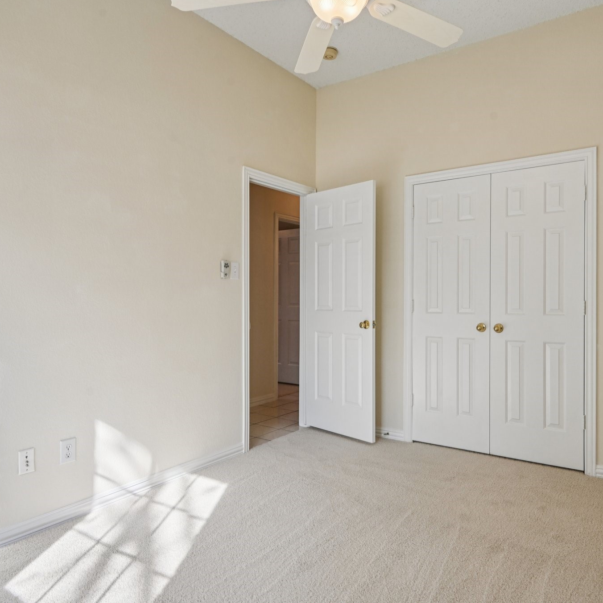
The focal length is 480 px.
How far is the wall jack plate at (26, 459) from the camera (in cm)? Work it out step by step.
Opposite edges: (26, 448), (26, 473)
Real span ~ 12.0 cm
Apparent span = 473 - 448 = 25 px
Distance = focal length * real span / apparent span = 480 * 12.0 / 25 = 230.4 cm
